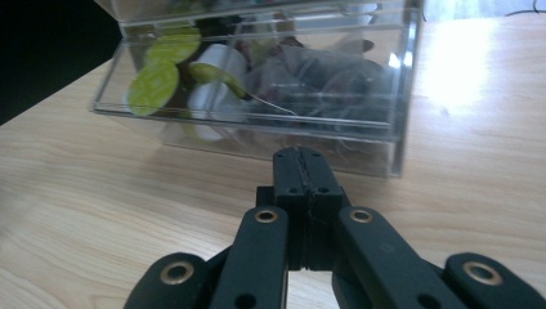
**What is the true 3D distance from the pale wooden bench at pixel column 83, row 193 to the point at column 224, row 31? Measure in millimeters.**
Measured in 3D, the distance from the pale wooden bench at pixel column 83, row 193 to the point at column 224, row 31 is 227 mm.

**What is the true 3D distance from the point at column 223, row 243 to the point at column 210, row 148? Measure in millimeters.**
Measured in 3D, the distance from the point at column 223, row 243 to the point at column 210, row 148 is 111 mm.

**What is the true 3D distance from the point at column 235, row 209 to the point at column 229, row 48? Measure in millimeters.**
Measured in 3D, the distance from the point at column 235, row 209 to the point at column 229, row 48 is 139 mm.

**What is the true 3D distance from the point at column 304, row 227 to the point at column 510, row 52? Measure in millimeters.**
Measured in 3D, the distance from the point at column 304, row 227 to the point at column 510, row 52 is 375 mm.

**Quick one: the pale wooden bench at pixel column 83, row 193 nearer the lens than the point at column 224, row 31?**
No.

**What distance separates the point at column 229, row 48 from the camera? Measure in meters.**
The point at column 229, row 48 has a depth from the camera of 0.243 m.

